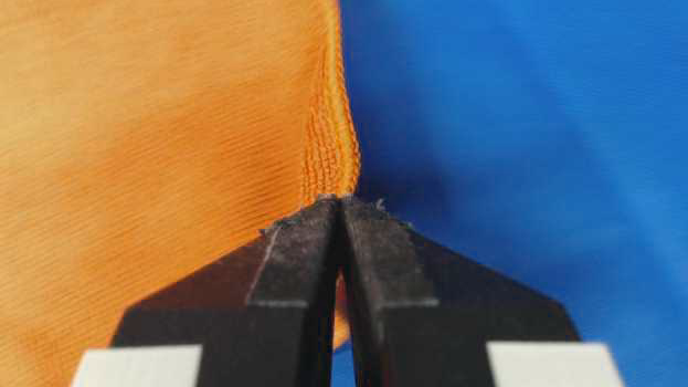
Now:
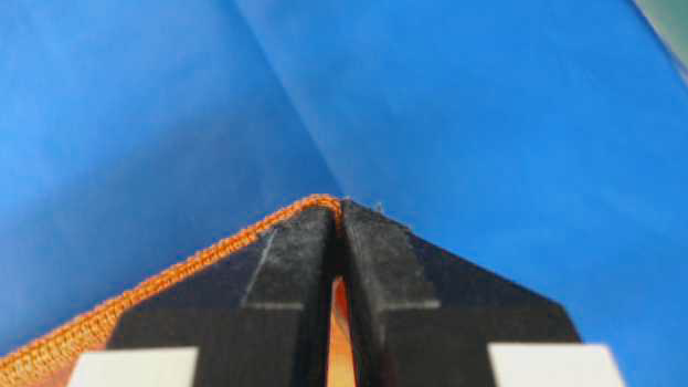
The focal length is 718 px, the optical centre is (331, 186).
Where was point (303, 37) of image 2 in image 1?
out of view
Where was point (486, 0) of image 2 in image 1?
out of view
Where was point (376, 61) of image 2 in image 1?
out of view
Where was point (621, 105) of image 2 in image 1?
out of view
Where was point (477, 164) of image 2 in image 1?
out of view
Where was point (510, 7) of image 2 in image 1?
out of view
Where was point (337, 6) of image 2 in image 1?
out of view
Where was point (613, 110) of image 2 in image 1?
out of view
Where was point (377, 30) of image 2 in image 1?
out of view
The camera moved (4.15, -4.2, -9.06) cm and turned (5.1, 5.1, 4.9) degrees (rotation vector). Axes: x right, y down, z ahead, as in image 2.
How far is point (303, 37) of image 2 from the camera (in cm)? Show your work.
Same point in image 1: out of view, so can't triangulate
Depth ~ 33.3 cm
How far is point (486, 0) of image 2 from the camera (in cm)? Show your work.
Same point in image 1: out of view, so can't triangulate
Depth ~ 33.6 cm
